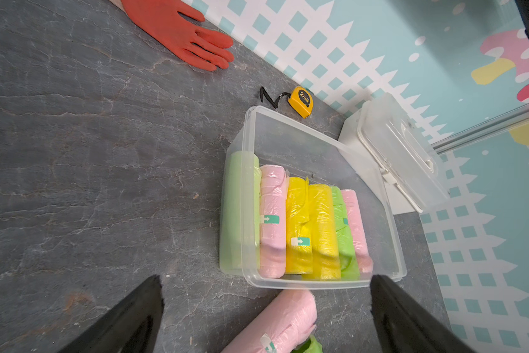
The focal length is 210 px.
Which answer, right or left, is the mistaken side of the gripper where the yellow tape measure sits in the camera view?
left
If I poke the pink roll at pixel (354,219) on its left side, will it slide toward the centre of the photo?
no
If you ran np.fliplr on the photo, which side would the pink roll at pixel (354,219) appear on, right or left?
left
